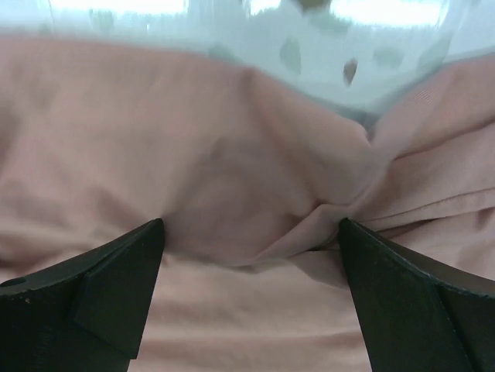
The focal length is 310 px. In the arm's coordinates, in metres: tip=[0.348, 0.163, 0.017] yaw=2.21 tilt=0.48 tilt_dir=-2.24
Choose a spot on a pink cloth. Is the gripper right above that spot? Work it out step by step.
Pink cloth: at (121, 137)
Spot straight below the gripper: (250, 227)
Gap right in the image: about -0.057 m
Gap up in the image: about 0.045 m
Image right, in the arm's axes = (cos(yaw), sin(yaw)) = (cos(2.21), sin(2.21)) = (-0.597, 0.803)
Image up, in the arm's axes = (-sin(yaw), cos(yaw)) = (-0.803, -0.597)
Move = gap right * image right + gap up * image up = -0.057 * (-0.597, 0.803) + 0.045 * (-0.803, -0.597) = (-0.002, -0.073) m
Target = tip + move = (0.348, 0.163) + (-0.002, -0.073) = (0.346, 0.090) m
Distance to move = sqrt((-0.002)^2 + (-0.073)^2) = 0.073 m
Lined up (within 0.02 m)? 0.073 >= 0.02, so no
